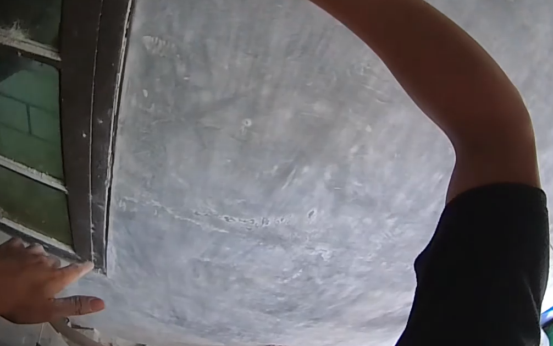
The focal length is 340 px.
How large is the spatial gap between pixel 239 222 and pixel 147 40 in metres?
0.415

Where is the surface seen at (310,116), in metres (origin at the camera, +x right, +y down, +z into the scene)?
(0.051, -0.082, 0.494)

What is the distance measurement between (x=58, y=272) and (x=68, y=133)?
0.347 m

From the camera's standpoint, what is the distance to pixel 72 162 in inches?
23.25

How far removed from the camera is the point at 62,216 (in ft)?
2.470

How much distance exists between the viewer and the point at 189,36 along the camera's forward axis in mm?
402

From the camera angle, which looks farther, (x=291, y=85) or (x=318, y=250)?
(x=318, y=250)

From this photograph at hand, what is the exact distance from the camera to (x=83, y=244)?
0.840m

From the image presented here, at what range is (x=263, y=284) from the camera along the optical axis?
922 mm

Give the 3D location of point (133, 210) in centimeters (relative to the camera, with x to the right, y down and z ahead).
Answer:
(-30.5, 8.7, 68.5)

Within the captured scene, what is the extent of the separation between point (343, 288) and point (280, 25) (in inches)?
31.09

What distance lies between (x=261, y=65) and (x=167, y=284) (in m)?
0.792

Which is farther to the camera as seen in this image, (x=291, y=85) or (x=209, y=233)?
(x=209, y=233)

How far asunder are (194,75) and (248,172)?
203 mm

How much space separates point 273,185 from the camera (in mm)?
607

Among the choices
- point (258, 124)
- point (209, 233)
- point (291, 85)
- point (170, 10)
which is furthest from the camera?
point (209, 233)

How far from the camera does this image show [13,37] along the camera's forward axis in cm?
39.0

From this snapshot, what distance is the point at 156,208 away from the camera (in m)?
0.678

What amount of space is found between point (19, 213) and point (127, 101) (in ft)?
2.252

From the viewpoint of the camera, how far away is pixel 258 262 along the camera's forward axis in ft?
2.703

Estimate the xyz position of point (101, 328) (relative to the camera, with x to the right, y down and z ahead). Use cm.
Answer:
(-91.7, 90.1, 155.2)

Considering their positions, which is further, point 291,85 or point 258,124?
point 258,124

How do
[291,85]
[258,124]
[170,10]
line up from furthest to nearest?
[258,124]
[291,85]
[170,10]
